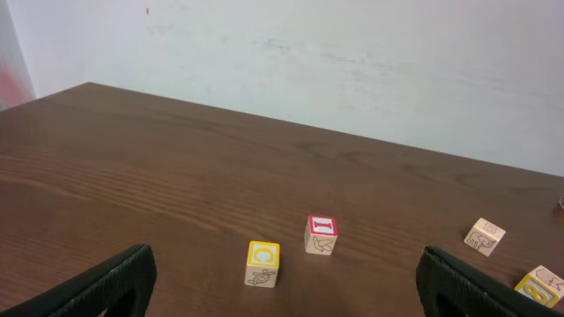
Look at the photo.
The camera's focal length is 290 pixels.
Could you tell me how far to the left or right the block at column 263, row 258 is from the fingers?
1.9 centimeters to the left.
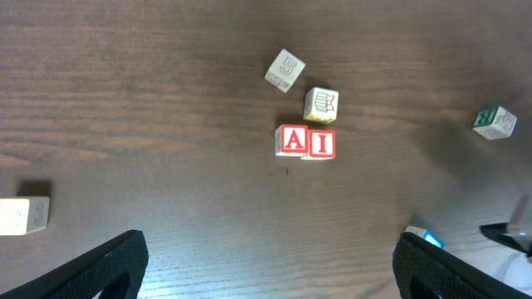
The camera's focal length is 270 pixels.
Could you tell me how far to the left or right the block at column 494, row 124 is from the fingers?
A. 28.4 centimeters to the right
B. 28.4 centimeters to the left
A
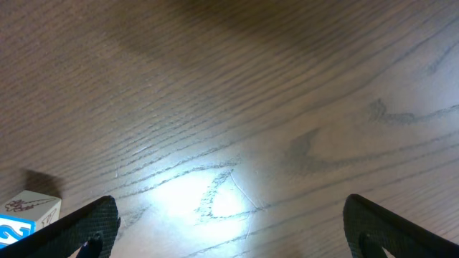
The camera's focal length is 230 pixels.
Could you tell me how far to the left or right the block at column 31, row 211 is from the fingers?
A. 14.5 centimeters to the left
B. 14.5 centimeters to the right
A
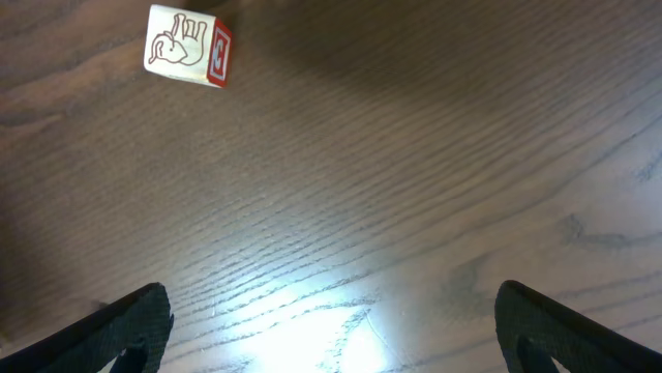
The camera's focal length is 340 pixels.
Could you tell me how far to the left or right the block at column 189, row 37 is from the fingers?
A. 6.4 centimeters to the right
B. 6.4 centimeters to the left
B
